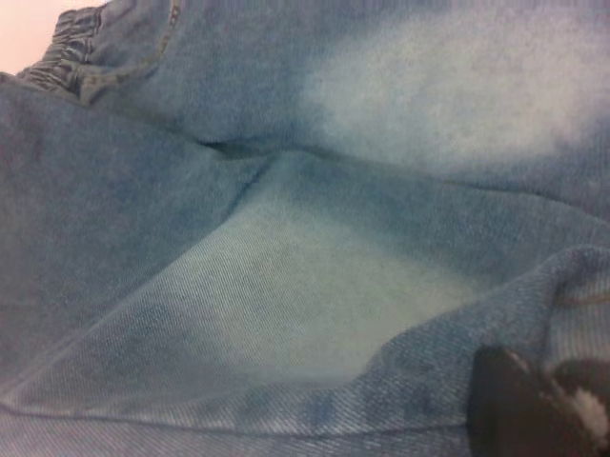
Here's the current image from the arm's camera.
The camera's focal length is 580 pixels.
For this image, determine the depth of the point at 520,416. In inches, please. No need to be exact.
about 4 in

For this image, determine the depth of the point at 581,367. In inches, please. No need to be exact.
about 4 in

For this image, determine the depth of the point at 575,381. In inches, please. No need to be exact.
about 4 in

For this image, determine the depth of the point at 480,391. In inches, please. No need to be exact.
about 4 in

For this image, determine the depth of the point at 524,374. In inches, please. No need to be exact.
about 4 in

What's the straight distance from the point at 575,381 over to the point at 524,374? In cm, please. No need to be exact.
about 1 cm

